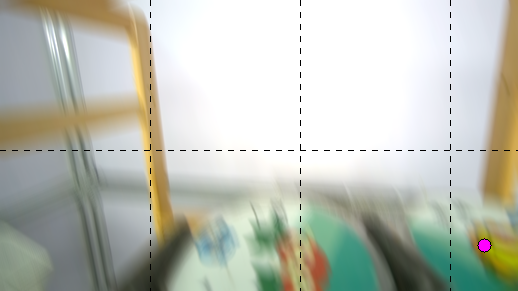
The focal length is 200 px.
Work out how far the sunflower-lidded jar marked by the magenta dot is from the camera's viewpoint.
It's 0.08 meters away.
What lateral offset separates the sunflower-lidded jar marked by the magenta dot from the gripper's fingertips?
It's 0.08 meters to the right.
